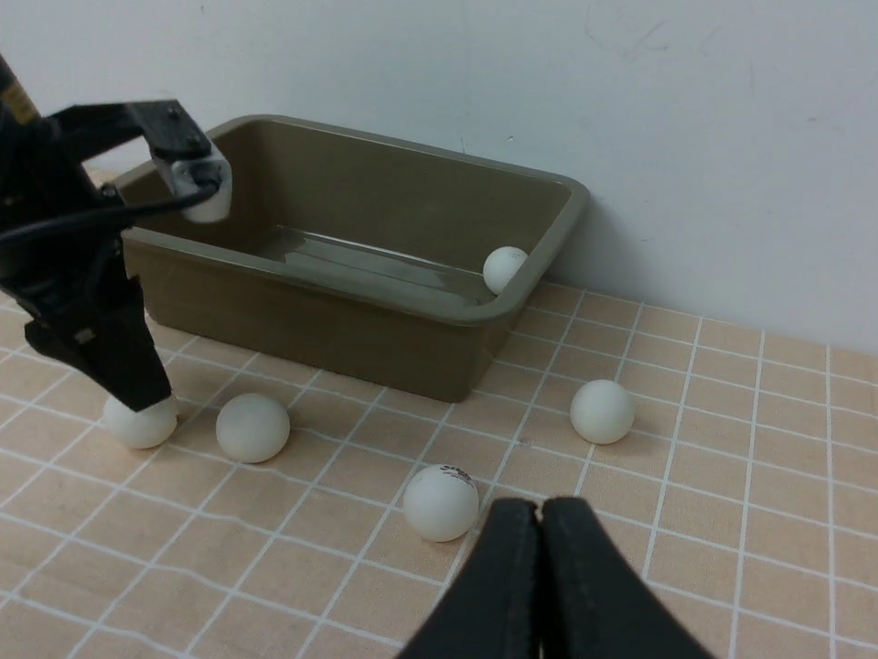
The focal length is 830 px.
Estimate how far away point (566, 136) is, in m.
0.631
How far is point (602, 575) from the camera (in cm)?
9.1
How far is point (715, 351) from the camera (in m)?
0.628
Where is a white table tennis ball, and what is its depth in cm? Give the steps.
Position in the image: (440, 502)
Opposite edges: (414, 476), (468, 529)
Span in pixels = √((468 - 414)² + (529 - 476)²) = 76 px
Real span ≈ 4.0 cm
Depth = focal length · real span / span in pixels = 830 · 4.0 / 76 = 43.7 cm
